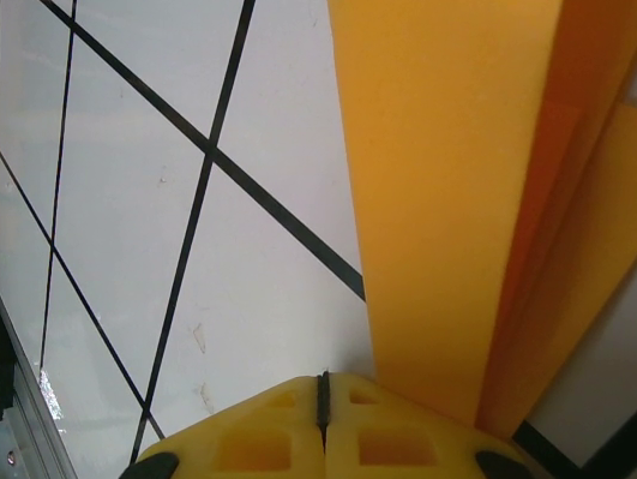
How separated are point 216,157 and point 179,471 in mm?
76

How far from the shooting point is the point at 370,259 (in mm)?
82

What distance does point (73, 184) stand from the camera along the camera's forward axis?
0.622 ft

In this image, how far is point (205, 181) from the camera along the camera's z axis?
0.122 metres

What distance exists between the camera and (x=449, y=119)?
6.5 centimetres

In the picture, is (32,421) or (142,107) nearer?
(142,107)

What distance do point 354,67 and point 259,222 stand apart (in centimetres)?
4.4

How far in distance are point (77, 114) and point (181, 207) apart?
8.0 cm

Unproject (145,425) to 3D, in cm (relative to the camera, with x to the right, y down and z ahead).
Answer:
(-6.2, 6.6, 16.9)

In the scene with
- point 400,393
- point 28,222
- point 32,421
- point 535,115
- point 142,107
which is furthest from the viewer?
point 32,421

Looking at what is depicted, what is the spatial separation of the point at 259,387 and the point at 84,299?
11.7 cm

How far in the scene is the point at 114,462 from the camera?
7.77 inches

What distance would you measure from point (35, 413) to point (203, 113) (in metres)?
0.255

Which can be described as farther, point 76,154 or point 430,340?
point 76,154

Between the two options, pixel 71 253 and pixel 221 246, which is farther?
pixel 71 253

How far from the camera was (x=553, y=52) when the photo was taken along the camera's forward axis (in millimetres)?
56

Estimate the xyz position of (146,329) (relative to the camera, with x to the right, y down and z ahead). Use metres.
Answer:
(-0.057, 0.030, 0.158)

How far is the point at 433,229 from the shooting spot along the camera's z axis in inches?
2.78

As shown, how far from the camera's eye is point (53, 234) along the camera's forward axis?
0.216 m

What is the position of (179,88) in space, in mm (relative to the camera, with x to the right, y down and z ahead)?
(-37, -41, 125)

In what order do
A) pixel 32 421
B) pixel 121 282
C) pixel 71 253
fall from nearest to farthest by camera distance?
pixel 121 282 < pixel 71 253 < pixel 32 421

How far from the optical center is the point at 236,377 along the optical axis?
4.86 inches
